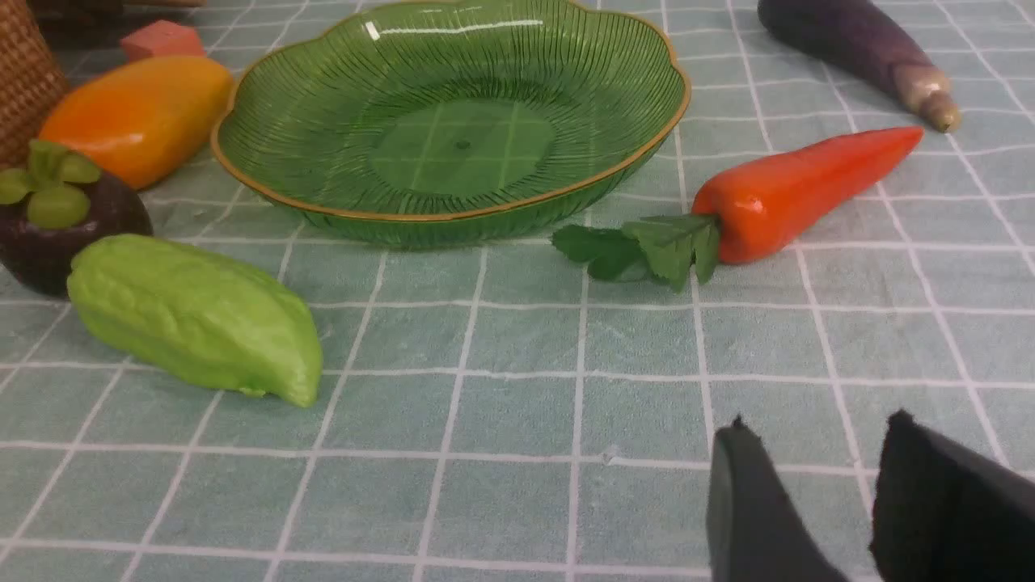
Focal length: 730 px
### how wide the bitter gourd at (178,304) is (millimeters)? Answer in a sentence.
The bitter gourd at (178,304) measures 50 mm across.

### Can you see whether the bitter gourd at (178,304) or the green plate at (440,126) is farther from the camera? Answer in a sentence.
Checking the bitter gourd at (178,304) against the green plate at (440,126), the farther from the camera turns out to be the green plate.

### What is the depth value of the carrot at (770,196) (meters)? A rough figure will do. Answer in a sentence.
The distance from the camera to the carrot at (770,196) is 0.31 m.

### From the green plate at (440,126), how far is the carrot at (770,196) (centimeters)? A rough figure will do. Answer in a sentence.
The actual distance between the green plate at (440,126) and the carrot at (770,196) is close to 21 cm.

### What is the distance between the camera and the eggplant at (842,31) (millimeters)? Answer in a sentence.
The estimated depth of the eggplant at (842,31) from the camera is 440 mm.

